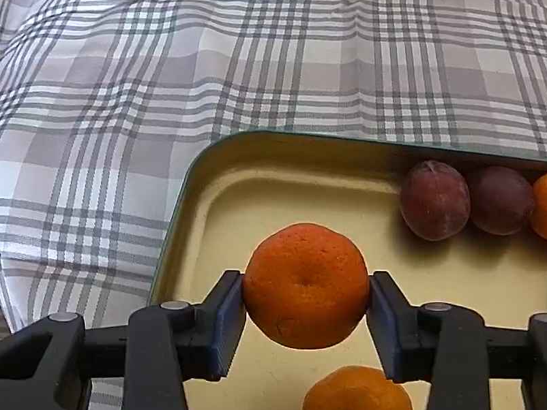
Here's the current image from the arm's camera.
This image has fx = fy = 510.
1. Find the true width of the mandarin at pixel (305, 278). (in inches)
1.4
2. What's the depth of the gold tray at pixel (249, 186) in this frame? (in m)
0.286
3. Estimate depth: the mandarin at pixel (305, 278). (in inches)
5.4
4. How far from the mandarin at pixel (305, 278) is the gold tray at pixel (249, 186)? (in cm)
15.4
